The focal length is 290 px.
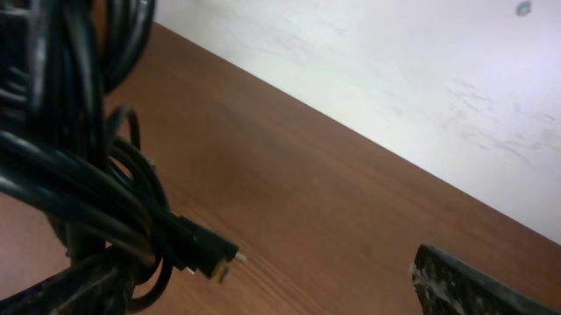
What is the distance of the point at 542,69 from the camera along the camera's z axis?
43.0 cm

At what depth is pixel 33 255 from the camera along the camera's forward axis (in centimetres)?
37.9

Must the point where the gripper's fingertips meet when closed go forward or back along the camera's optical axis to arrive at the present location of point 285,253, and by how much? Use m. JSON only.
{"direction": "forward", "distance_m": 0.351}

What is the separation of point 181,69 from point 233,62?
0.139m

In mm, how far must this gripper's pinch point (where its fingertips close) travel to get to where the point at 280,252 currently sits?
369

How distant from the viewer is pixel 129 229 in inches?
3.14

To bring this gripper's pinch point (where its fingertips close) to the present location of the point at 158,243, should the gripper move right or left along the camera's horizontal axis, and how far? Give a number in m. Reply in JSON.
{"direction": "left", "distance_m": 0.038}

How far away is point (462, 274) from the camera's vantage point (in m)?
0.073

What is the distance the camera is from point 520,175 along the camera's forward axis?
52.8 centimetres

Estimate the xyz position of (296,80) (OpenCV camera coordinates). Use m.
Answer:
(0.045, -0.186, 0.694)

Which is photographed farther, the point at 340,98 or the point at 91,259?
the point at 340,98

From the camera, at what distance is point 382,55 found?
0.550 meters

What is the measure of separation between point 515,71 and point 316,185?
37.5 cm

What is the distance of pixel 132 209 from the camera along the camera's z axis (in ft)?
0.270

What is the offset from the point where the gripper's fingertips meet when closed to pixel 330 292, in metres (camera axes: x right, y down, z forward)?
(0.076, 0.166, 0.322)

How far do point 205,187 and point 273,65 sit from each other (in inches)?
14.59

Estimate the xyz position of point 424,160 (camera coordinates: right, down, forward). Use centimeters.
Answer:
(32.1, 0.9, 62.1)

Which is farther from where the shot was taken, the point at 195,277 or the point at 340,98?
the point at 340,98

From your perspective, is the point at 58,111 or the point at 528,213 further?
the point at 528,213

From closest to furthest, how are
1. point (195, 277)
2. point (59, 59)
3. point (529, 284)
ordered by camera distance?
point (59, 59) < point (195, 277) < point (529, 284)

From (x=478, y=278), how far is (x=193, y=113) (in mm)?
616

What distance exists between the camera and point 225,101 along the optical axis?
0.673m

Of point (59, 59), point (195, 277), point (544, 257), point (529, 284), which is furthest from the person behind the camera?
point (544, 257)

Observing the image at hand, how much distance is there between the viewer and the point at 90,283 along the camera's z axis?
6.9cm

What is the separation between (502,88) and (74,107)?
59.2 cm

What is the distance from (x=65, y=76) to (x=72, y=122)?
0.037 ft

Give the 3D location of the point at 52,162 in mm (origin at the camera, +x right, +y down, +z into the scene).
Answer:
(-52, 1, 65)
